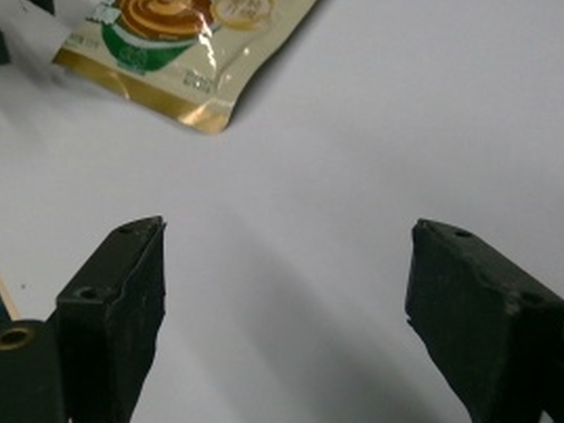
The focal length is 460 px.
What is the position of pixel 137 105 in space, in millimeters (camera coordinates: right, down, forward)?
(-70, -51, 215)

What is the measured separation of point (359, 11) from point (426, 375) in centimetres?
15.7

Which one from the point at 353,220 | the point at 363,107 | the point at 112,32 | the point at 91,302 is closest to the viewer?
the point at 91,302

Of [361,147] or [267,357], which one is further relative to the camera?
[361,147]

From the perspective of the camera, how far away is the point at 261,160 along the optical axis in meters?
0.179

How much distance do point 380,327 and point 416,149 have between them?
6.5cm

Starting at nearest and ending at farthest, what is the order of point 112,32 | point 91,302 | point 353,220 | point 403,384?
point 91,302 → point 403,384 → point 353,220 → point 112,32

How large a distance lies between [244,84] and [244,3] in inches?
1.87

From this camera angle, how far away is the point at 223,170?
180 millimetres

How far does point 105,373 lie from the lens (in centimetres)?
6.6

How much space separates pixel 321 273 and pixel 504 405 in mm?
79

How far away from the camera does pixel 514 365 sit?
72 mm

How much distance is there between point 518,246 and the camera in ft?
0.452

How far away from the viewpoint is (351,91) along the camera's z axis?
185 mm

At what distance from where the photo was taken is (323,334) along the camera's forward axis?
5.43 inches

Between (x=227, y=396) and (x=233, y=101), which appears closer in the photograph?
(x=227, y=396)

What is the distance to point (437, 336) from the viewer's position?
0.296ft

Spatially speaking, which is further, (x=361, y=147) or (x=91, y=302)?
(x=361, y=147)

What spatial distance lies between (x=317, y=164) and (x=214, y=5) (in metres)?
0.100

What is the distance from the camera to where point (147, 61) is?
20.9cm

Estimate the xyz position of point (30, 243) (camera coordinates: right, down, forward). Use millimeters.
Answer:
(-108, 14, 187)

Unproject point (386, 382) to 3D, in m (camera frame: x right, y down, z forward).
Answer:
(0.028, 0.047, 0.127)

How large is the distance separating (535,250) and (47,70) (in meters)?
0.258
